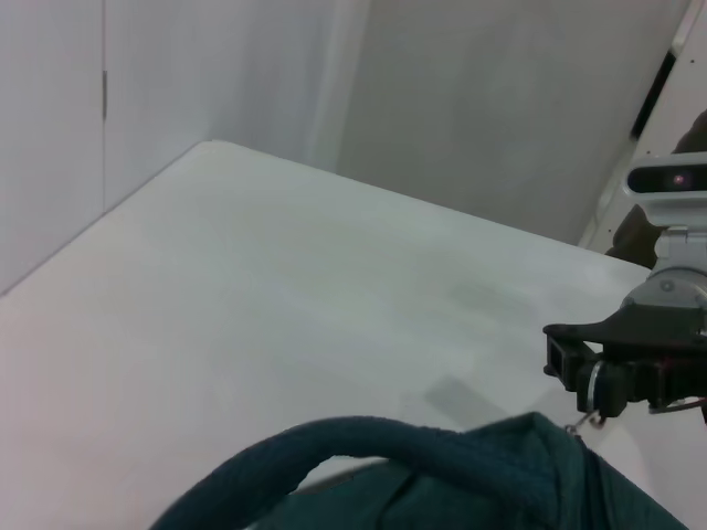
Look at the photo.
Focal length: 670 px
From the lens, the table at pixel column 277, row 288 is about 634 mm away.
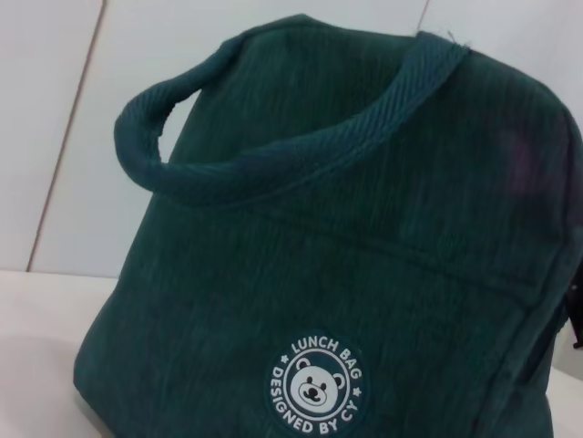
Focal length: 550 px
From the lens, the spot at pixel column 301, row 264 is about 215 mm away.
